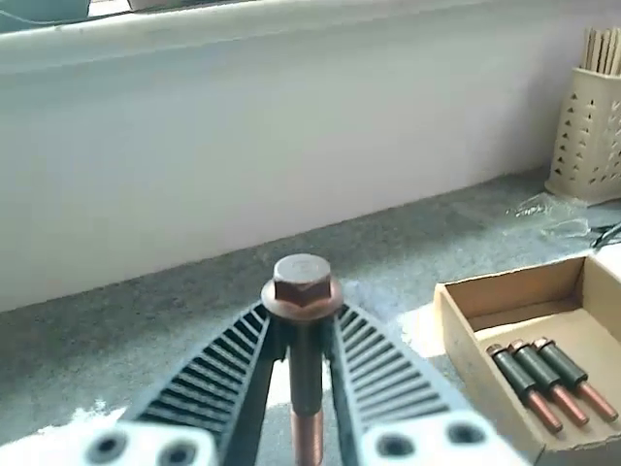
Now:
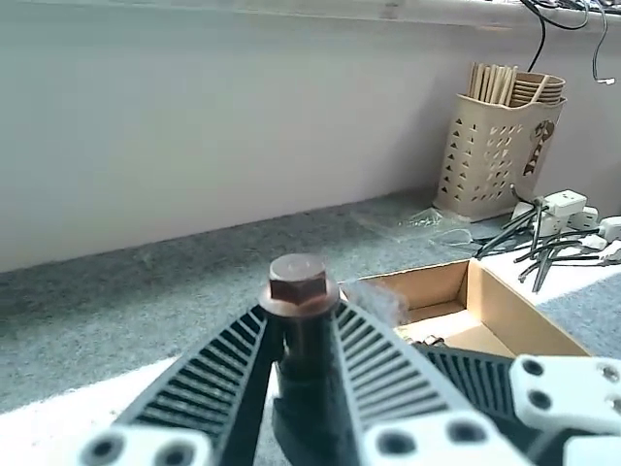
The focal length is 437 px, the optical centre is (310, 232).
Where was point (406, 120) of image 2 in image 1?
[512, 102]
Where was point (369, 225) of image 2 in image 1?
[474, 215]
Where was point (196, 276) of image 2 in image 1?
hidden
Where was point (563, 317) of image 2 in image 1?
out of view
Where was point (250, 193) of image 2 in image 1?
[353, 190]
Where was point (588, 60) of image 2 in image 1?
out of view
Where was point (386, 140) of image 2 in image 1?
[491, 124]
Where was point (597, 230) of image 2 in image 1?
out of view
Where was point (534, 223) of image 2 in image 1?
out of view
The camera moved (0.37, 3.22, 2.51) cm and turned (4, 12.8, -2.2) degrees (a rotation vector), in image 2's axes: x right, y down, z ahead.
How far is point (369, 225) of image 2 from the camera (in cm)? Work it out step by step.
In image 1: (474, 215)
Lens distortion: small
Without the rotation = (474, 215) rotated by (-4, -12.8, 2.2) degrees = (370, 250)
Shift in y = 250 - 225 = 25 px
Pixels from centre = 250 - 232 = 18 px
Depth = (focal length · move down - pixels from centre · move ahead) / shift = (437 · 3.22 - 18 · 2.51) / 25 = (1407.14 - 45.18) / 25 = 1361.96 / 25 = 54.5 cm
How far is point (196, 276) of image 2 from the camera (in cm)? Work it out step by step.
In image 1: hidden, so can't triangulate
Estimated depth ≈ 42.4 cm
